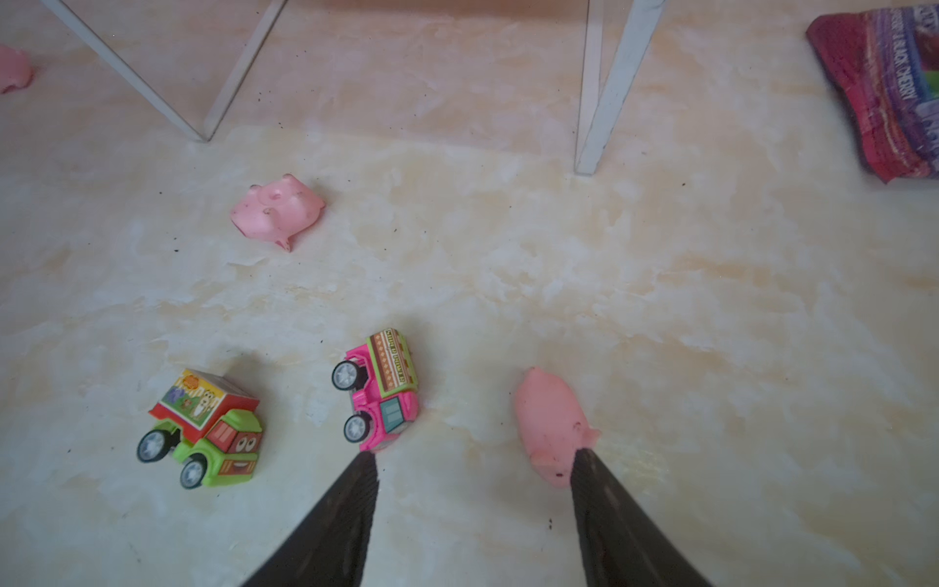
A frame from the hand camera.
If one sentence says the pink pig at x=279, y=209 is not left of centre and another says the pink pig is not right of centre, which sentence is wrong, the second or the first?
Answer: the first
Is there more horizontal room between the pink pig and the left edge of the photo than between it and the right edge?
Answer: no
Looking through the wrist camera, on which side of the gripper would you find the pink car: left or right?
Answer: left
